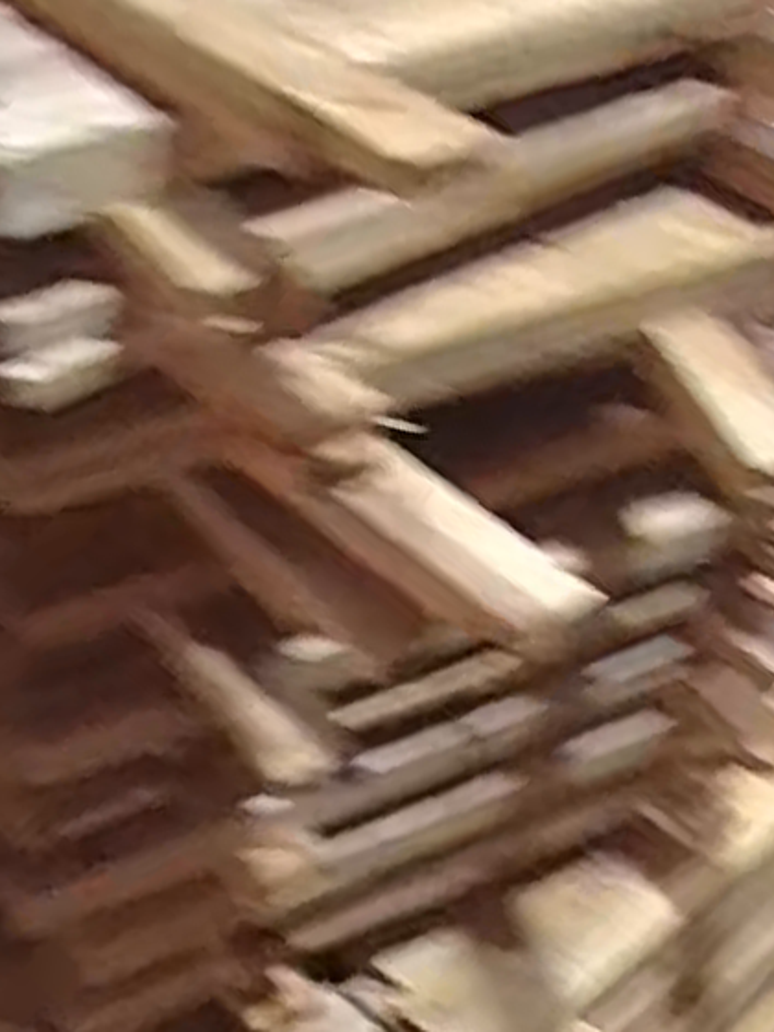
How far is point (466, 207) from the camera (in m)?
0.657
